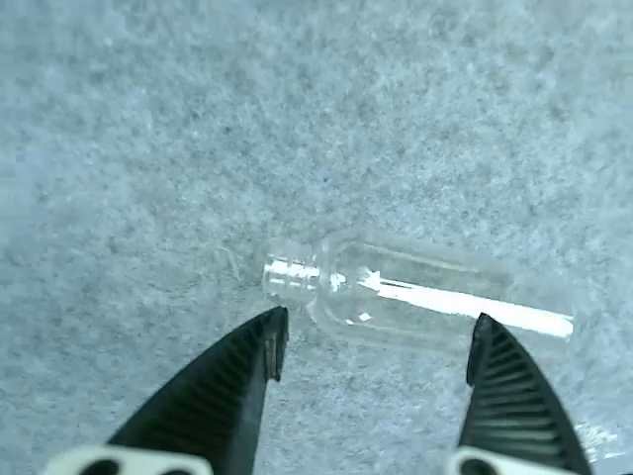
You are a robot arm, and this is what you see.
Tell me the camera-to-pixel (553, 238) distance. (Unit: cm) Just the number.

18.7

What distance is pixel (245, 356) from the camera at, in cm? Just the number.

10.6

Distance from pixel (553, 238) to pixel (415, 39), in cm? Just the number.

10.2

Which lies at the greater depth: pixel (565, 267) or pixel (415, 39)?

pixel (565, 267)

